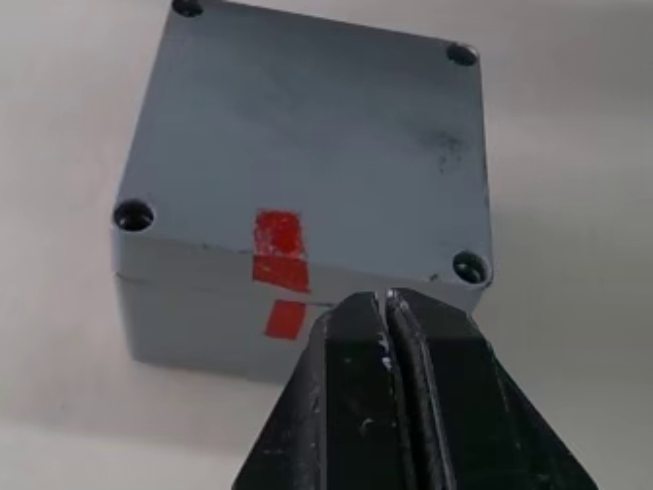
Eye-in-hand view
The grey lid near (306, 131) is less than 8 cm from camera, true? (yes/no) No.
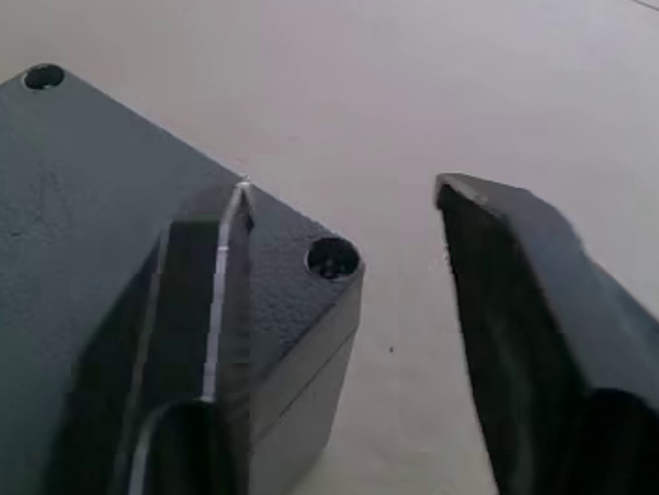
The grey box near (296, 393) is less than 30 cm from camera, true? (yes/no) Yes.
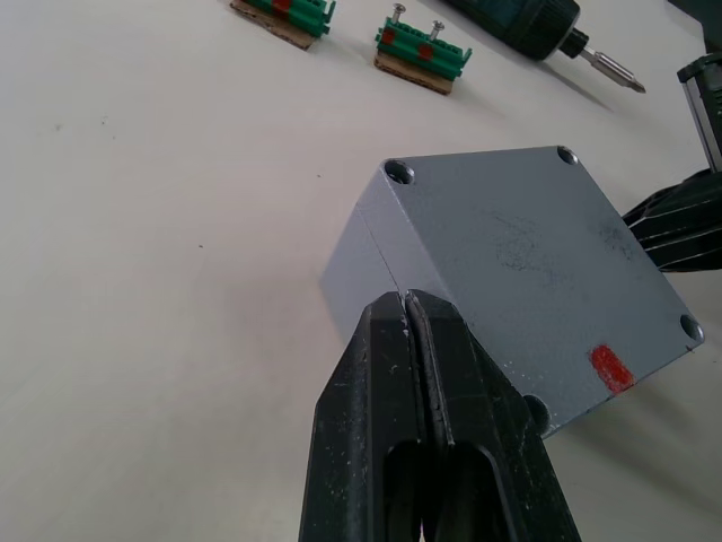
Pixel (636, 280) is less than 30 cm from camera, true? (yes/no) Yes.
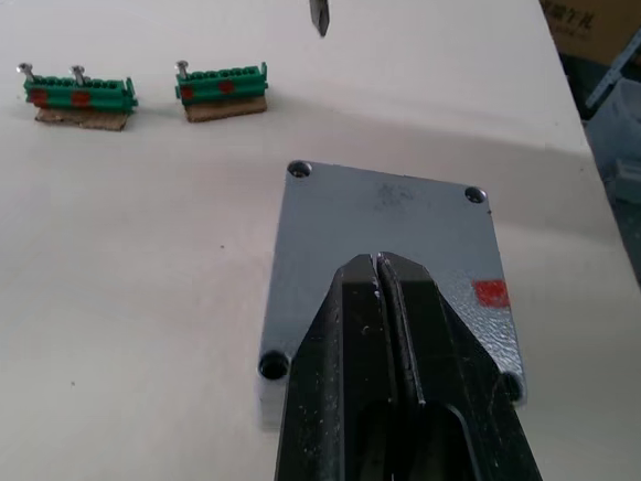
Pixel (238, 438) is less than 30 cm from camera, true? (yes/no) Yes.
